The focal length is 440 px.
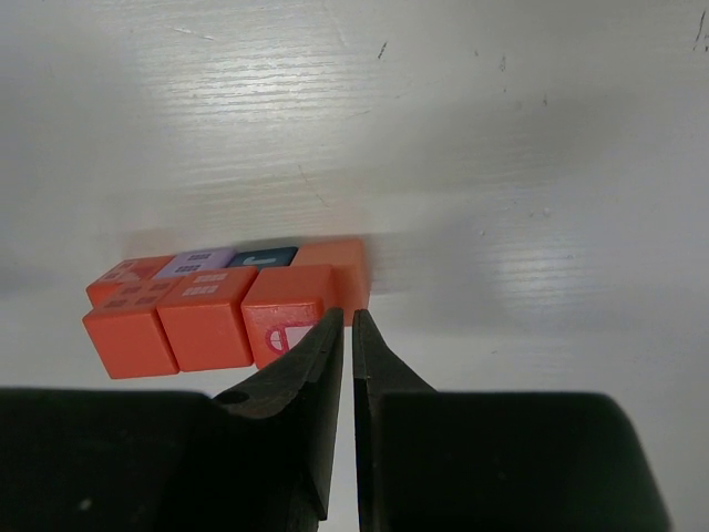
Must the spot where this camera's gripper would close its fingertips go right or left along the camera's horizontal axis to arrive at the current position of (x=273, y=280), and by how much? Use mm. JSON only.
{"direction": "left", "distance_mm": 29}

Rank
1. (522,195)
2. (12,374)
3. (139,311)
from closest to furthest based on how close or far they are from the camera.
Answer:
(139,311)
(522,195)
(12,374)

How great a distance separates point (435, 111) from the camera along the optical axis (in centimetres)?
17.5

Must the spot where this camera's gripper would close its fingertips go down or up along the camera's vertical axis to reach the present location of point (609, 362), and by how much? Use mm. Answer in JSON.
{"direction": "down", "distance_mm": 32}

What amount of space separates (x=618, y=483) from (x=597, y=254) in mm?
189

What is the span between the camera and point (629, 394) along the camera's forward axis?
0.227m

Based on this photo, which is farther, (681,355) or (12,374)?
(12,374)

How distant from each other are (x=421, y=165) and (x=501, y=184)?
35 millimetres

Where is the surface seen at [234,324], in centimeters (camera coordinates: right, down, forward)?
(-4.6, 2.2, 15.4)

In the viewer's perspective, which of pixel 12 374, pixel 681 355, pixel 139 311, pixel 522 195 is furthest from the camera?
pixel 12 374

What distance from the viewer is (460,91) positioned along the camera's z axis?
6.76 inches

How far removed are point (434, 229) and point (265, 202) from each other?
0.254ft

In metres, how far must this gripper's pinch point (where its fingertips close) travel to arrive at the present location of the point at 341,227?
0.061

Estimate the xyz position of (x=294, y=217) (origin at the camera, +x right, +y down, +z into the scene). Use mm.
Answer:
(-32, -21, 199)

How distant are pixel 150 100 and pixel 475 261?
0.158 meters

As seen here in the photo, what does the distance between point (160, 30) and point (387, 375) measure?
0.540 feet

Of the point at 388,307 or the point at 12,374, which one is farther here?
the point at 12,374

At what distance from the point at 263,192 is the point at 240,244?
2.8cm

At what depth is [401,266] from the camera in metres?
0.205

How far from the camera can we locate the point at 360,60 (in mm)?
169

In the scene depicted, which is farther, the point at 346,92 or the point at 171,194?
the point at 171,194

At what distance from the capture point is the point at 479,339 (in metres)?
0.219

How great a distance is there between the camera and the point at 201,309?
0.152 m

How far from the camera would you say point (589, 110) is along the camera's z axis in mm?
171

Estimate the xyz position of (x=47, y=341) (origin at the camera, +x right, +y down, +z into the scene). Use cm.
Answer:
(-17.7, 4.4, 23.9)

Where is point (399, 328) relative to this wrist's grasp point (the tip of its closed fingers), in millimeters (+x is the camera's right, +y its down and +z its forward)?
(23, 14, 70)

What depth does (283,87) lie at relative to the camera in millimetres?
175
